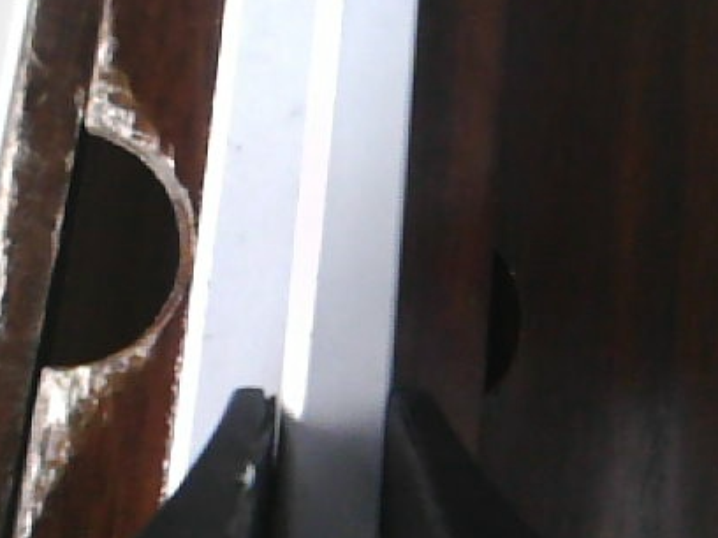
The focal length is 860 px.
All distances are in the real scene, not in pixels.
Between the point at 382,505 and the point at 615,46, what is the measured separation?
0.145 m

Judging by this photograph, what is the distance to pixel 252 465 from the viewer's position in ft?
0.302

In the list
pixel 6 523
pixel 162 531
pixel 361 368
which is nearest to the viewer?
pixel 162 531

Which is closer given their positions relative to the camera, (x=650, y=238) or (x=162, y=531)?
(x=162, y=531)

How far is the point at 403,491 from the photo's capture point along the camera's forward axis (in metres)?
0.094

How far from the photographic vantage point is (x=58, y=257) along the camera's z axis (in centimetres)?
16.2

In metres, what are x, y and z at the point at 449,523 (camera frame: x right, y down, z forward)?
(0.008, 0.023, 0.083)

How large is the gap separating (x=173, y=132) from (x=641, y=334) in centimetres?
11.8

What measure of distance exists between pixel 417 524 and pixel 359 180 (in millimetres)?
39

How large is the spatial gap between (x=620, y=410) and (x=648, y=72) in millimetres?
82

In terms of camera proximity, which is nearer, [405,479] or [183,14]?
[405,479]

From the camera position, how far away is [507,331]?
19.5cm

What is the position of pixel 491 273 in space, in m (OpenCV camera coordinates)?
(0.029, 0.001, 0.192)

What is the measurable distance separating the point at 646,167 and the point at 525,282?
0.044 m

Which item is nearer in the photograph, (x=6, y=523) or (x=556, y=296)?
(x=6, y=523)

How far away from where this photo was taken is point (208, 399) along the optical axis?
0.138 m

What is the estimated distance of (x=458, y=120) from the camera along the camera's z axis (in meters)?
0.192

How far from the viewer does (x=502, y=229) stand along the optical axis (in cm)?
19.6

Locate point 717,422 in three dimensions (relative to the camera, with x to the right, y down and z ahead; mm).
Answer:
(86, 37, 217)

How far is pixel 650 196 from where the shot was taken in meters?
0.211

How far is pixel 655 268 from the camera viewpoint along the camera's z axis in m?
0.211

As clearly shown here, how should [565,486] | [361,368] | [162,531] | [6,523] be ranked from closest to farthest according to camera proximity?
[162,531]
[361,368]
[6,523]
[565,486]

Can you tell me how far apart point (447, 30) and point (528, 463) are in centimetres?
9.7
